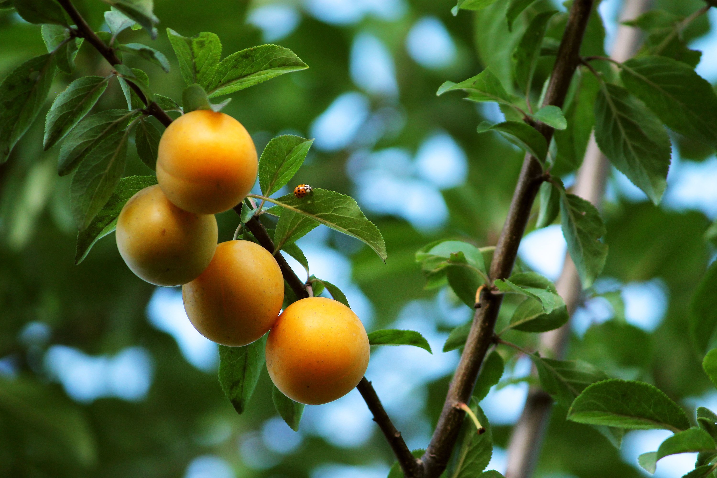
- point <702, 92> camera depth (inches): 16.2
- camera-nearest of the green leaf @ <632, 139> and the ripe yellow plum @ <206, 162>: ripe yellow plum
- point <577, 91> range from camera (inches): 18.2
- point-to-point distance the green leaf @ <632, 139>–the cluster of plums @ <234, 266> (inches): 7.3
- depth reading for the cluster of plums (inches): 12.7
